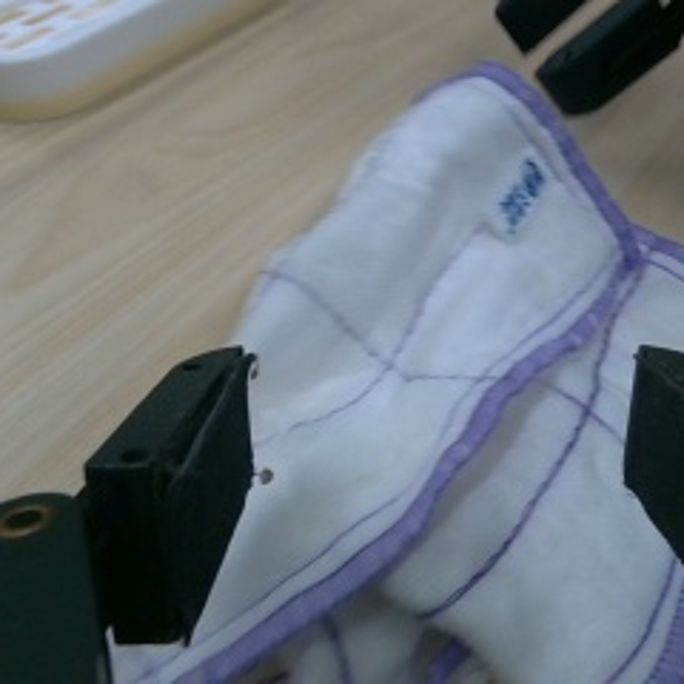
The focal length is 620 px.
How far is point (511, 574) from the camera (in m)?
0.134
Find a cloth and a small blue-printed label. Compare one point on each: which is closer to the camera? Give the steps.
Cloth: pixel (451, 554), depth: about 13.3 cm
Small blue-printed label: pixel (525, 186), depth: about 17.8 cm
Depths: 13.3 < 17.8
Answer: cloth
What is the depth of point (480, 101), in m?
0.170
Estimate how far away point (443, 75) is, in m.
0.272
